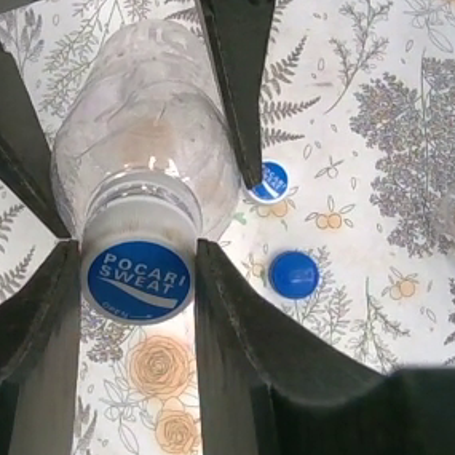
Question: Quick one: tapping the blue cap near (294, 273) to move it nearer the bottle near (144, 174). right or left side, as seen in the image?
Answer: Right.

Question: From the camera's view, the space between the bottle near (144, 174) and the blue cap near (294, 273) lies on which side of the bottle near (144, 174), right or left?
Answer: Right.

Question: Which fits the blank to make this true, farther from or closer to: 'the bottle near (144, 174) is ___ the camera than the blue cap near (294, 273)'?
Answer: Closer to.

Question: Suppose the image is a map with north at the top. Is the blue cap near (294, 273) north of the bottle near (144, 174)?
Answer: No.

